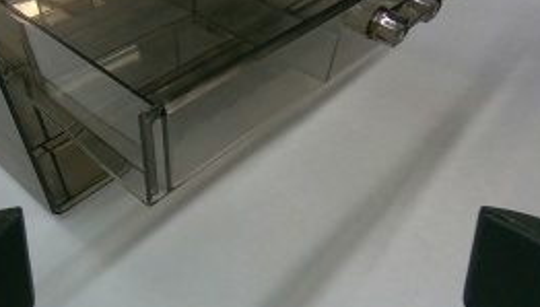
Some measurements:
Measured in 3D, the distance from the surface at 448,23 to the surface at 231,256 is 26 centimetres.
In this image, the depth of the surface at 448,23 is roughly 35 centimetres.
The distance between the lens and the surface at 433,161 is 24 centimetres.
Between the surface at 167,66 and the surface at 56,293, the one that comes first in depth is the surface at 56,293.
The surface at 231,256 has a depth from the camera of 18 centimetres.
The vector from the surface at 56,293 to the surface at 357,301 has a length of 12 centimetres.
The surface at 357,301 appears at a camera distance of 17 centimetres.
